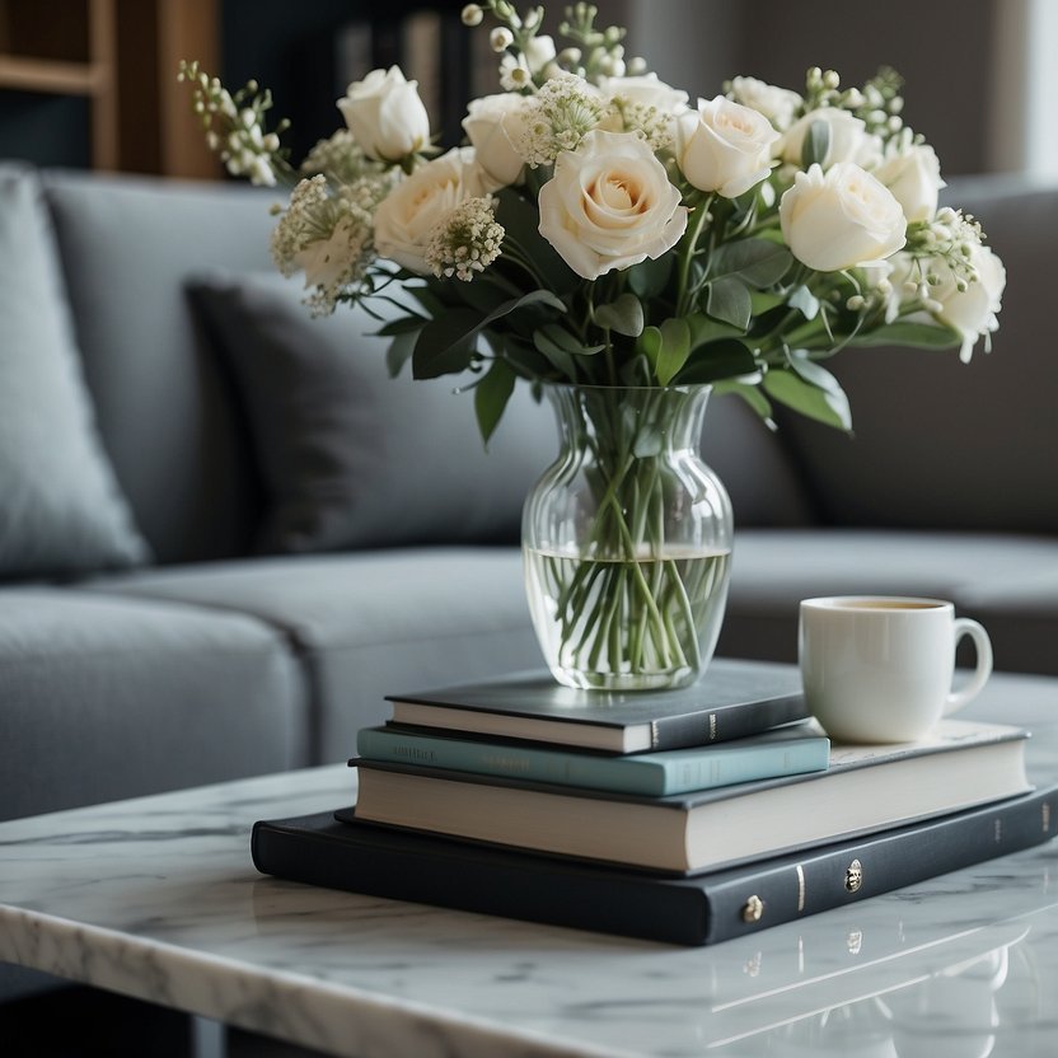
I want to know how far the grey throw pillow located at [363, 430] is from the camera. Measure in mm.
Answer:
Approx. 2698 mm
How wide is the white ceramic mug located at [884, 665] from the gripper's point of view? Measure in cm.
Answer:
Approx. 8 cm
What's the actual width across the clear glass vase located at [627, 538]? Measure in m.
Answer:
Approx. 0.11 m
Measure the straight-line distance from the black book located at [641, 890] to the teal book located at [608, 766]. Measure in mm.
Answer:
Approx. 69 mm
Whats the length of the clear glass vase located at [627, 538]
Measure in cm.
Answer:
Approx. 16 cm
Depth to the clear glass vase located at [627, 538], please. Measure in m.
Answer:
Approx. 1.42 m
